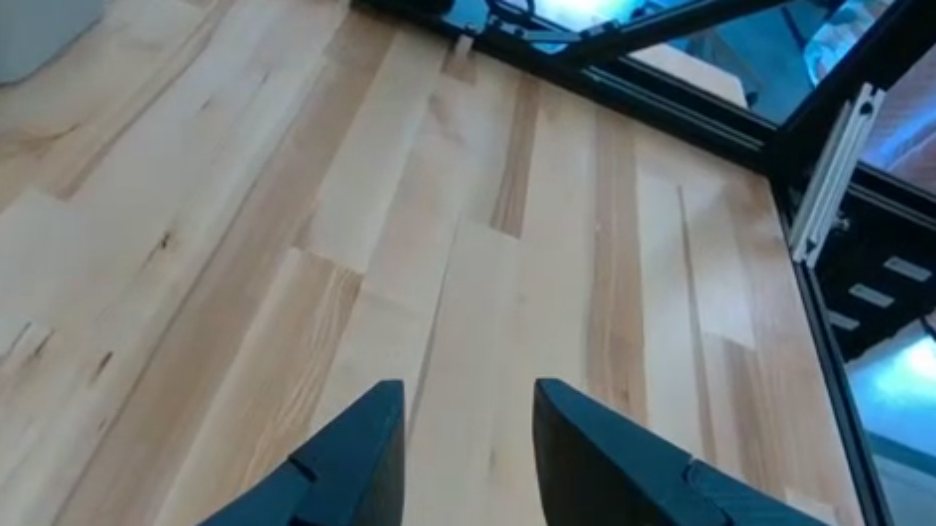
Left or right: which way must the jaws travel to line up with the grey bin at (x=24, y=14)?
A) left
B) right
A
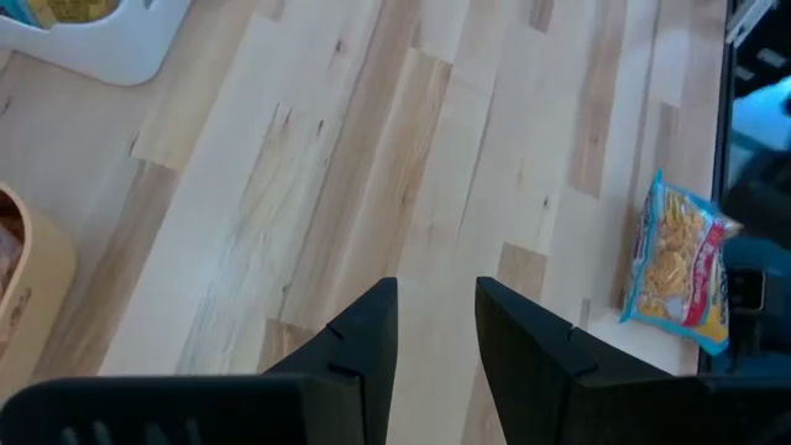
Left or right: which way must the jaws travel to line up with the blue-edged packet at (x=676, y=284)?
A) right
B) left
A
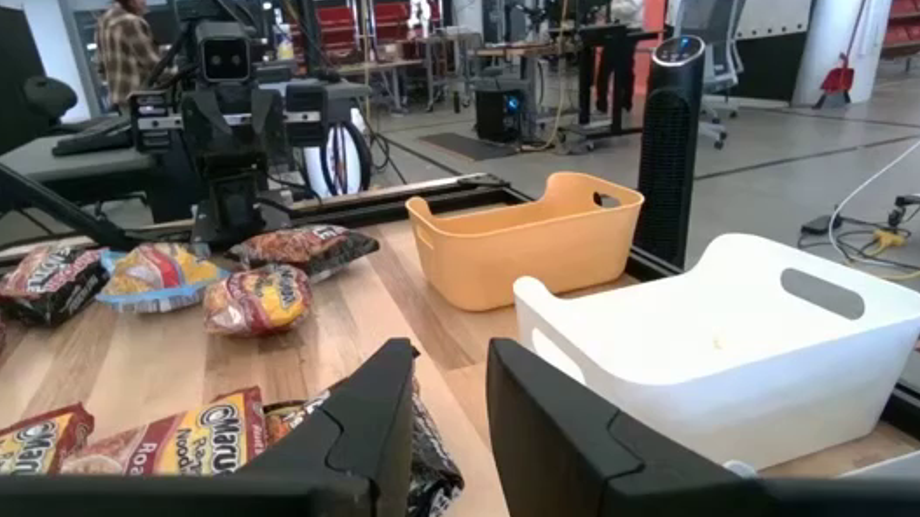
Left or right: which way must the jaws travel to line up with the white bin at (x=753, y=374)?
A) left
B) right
B
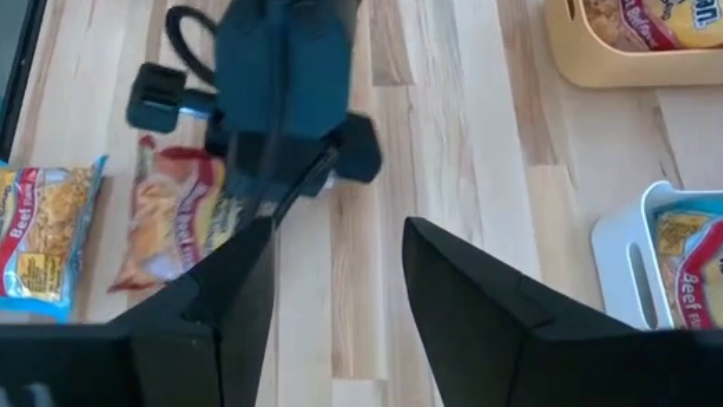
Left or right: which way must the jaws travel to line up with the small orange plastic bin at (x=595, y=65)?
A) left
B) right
B
